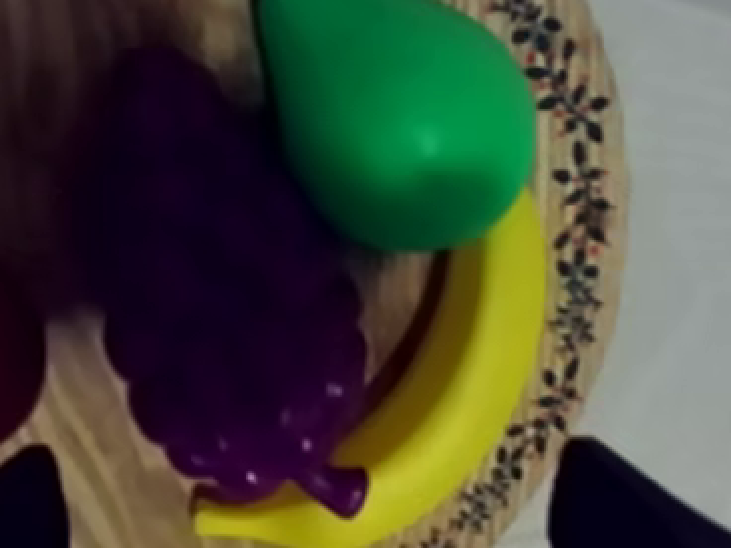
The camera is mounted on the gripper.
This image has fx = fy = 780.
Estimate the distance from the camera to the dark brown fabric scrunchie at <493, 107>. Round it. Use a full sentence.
I can't answer that: there isn't a dark brown fabric scrunchie in the photo.
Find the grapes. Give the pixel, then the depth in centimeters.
<215, 318>, 16 cm
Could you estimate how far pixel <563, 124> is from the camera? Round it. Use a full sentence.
The camera's distance to pixel <563, 124> comes out to 23 cm.
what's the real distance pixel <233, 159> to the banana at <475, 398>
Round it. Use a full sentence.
The distance from pixel <233, 159> to the banana at <475, 398> is 10 cm.
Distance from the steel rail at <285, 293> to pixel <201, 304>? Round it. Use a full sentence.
There isn't a steel rail in this view.
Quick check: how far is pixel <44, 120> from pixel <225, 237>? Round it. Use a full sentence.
From pixel <44, 120> to pixel <225, 237> it is 5 cm.
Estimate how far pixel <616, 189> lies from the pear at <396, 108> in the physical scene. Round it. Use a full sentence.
The direct distance between the pear at <396, 108> and pixel <616, 189> works out to 12 cm.
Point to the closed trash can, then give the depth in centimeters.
I'd need a view that shows the closed trash can, and this one doesn't.
